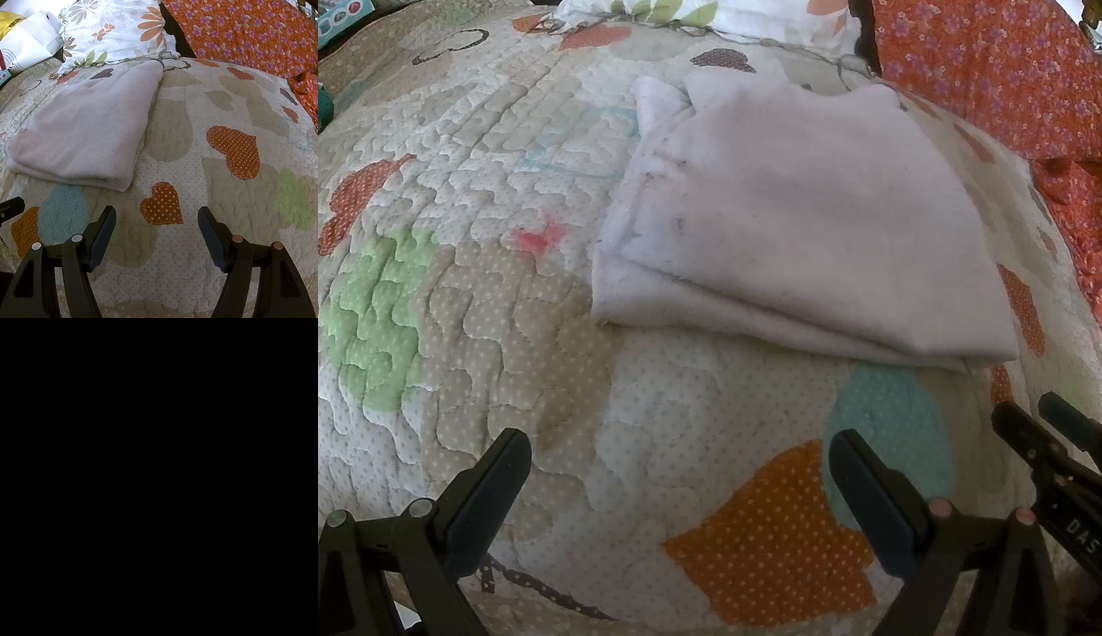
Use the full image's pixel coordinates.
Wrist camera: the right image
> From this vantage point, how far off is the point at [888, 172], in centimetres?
about 17.0cm
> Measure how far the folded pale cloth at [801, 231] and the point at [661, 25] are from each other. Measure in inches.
about 15.2in
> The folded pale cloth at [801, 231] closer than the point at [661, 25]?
yes
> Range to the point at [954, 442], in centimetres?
about 14.5cm
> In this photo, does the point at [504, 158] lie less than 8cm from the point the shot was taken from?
no
